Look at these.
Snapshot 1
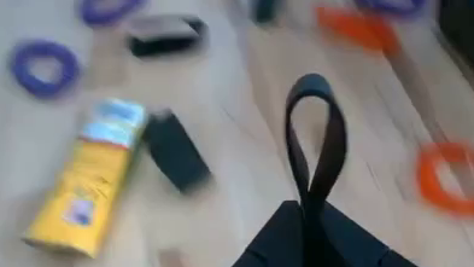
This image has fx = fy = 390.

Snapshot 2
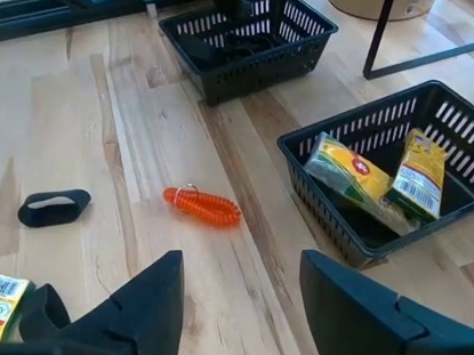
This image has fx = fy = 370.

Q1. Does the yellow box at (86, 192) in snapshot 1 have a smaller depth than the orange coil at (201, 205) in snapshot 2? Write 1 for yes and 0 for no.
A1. 1

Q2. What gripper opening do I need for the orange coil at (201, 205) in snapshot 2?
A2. Approx. 0.9 inches.

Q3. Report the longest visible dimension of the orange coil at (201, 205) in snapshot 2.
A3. Approx. 2.7 inches.

